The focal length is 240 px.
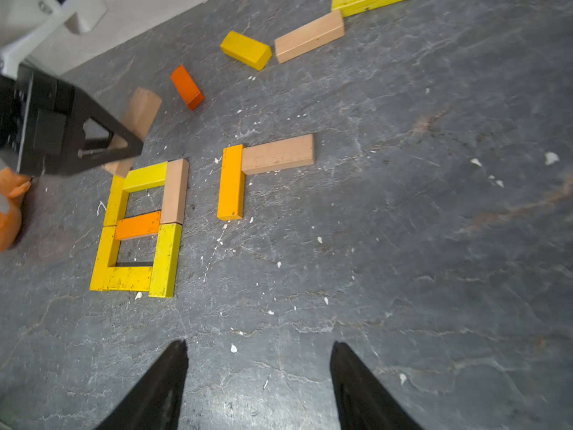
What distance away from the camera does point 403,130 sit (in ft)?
0.879

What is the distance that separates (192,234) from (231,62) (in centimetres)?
26.9

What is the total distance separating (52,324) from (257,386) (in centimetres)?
36.7

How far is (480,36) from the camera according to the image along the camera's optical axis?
0.272 metres

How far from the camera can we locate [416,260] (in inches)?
9.11

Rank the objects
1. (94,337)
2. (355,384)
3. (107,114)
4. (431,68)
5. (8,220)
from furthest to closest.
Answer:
(8,220), (94,337), (431,68), (107,114), (355,384)

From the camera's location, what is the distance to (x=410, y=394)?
0.206 meters

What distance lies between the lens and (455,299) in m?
0.216

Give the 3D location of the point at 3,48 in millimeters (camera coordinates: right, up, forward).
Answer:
(-195, 107, 145)

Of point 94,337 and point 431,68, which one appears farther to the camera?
point 94,337

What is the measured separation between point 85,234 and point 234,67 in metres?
0.366

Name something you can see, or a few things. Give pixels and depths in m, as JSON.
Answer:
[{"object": "tan block", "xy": [142, 109], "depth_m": 0.223}]

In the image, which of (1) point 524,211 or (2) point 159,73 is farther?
(2) point 159,73

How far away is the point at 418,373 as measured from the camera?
8.21 inches

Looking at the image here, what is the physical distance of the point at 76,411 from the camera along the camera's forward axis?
0.295 m

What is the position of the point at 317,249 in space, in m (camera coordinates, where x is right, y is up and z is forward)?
(0.031, -0.034, 0.260)

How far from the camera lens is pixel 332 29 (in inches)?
12.42

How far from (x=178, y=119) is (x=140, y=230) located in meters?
0.183
